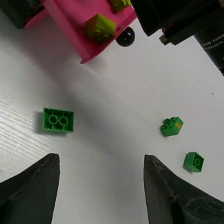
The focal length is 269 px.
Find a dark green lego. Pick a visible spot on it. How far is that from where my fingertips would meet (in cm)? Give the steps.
Where the fingertips would meet: at (100, 160), depth ≈ 14.9 cm
Dark green lego: at (58, 120), depth ≈ 39.5 cm
Ahead = object depth - fingertip depth = 39.5 - 14.9 = 24.6 cm
Right of the fingertips ≈ -7.1 cm
Down from the fingertips ≈ -3.1 cm
Distance = √(ahead² + right² + down²) = √(24.6² + (-7.1)² + (-3.1)²) = 25.8 cm
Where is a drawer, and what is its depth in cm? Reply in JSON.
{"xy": [71, 11], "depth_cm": 36.8}
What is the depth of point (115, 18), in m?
0.416
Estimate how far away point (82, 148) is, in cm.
42.9
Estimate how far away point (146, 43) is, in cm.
54.5
